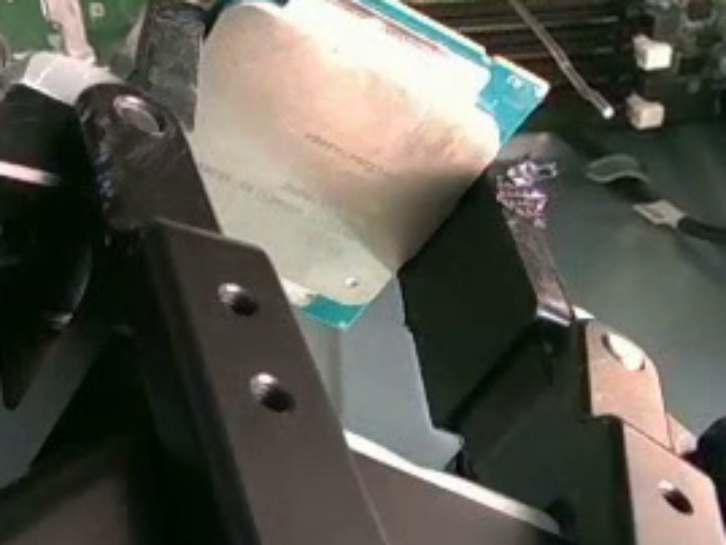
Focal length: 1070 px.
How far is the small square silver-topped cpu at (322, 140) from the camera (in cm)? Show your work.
True size ≈ 4.0 cm
Endpoints: (197, 71), (450, 210)
Size in pixels = √((450 − 197)² + (210 − 71)²) = 289 px
Depth = focal length × true size / size in pixels = 1070 × 4.0 / 289 = 14.8 cm
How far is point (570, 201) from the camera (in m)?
0.315
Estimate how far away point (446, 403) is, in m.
0.132
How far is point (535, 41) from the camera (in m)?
0.317
